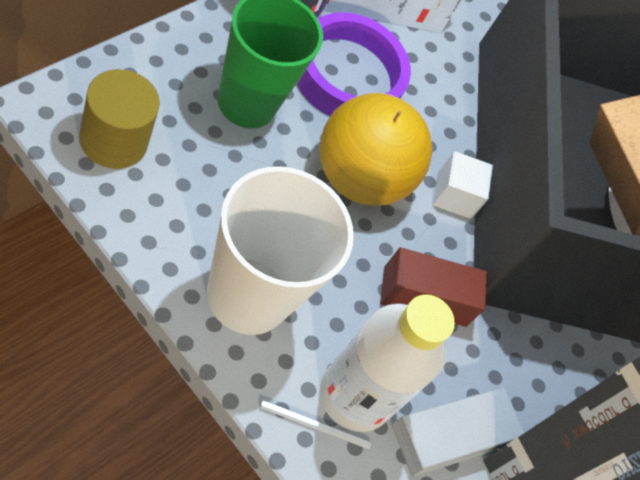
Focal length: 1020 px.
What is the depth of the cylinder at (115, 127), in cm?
73.2
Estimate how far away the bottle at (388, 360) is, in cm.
62.4
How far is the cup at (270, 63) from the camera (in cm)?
74.3
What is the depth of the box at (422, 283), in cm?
72.9
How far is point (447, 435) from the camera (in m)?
0.69
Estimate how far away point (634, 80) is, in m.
0.91
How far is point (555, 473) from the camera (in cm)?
64.1
